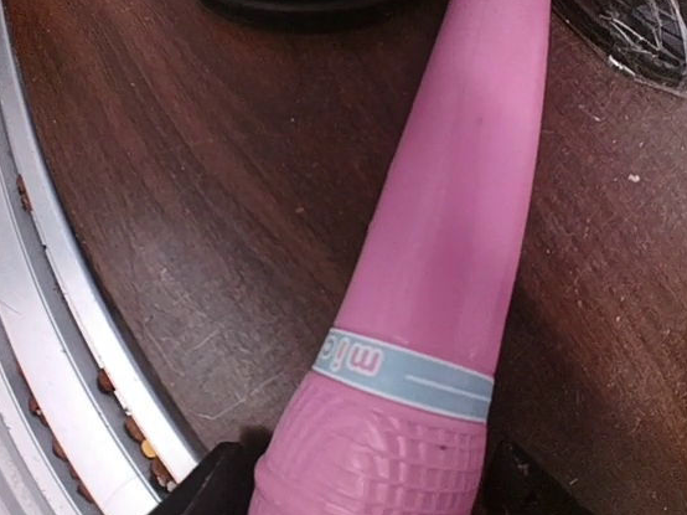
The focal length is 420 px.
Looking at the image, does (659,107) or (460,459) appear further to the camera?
(659,107)

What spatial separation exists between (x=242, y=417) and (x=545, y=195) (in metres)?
0.106

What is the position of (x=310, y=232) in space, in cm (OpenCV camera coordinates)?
(-0.9, -0.7, 11.3)

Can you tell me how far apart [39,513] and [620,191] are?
0.215 m

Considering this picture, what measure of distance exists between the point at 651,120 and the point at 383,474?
0.147 m

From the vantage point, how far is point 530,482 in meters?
0.069

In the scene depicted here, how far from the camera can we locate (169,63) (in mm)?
125

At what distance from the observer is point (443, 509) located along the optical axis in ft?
0.225

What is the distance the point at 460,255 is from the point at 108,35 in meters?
0.150

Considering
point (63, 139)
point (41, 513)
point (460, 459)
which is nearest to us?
point (460, 459)

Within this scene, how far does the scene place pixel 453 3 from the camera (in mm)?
102

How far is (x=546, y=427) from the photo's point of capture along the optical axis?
0.101 meters

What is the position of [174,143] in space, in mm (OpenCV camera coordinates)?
(-52, -34, 119)

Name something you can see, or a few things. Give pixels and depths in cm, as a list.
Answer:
- pink microphone (453, 255): 8.0 cm

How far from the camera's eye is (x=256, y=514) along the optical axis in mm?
73

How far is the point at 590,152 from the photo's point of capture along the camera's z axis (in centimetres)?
11.7

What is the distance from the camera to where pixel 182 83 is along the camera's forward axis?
123 millimetres

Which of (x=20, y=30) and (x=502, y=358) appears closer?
(x=502, y=358)
